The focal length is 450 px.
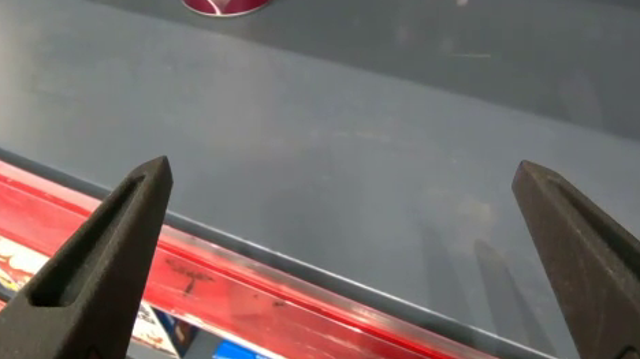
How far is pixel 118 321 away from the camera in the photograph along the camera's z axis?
0.084 metres

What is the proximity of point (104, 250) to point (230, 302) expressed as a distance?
110 millimetres

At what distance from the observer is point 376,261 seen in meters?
0.176

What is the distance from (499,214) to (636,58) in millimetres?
169

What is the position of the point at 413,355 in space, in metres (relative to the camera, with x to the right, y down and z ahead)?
(0.034, 0.063, 0.159)

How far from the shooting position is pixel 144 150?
0.212m

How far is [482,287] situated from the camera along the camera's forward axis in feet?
0.554

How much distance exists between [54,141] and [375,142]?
155 millimetres

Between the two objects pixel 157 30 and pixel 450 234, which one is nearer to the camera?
pixel 450 234

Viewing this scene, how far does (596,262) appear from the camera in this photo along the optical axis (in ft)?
0.284

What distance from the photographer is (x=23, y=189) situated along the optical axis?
19.8 cm

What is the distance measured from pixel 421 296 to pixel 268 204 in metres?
0.074

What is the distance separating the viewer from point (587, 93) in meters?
0.248

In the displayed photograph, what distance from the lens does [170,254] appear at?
0.602ft

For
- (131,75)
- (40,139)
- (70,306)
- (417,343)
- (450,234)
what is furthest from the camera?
(131,75)

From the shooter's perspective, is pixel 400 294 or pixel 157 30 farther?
pixel 157 30

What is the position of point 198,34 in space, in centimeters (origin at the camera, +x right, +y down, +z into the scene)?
(-7.5, -9.0, 27.7)

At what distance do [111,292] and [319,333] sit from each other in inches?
4.26

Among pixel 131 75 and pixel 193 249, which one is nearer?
pixel 193 249

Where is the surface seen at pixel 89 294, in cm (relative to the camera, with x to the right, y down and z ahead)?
(-3.9, 1.9, 7.4)

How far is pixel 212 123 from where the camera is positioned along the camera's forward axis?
22.6cm

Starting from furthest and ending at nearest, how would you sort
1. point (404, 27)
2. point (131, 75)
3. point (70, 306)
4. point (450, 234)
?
point (404, 27) → point (131, 75) → point (450, 234) → point (70, 306)

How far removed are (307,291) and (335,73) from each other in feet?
0.446
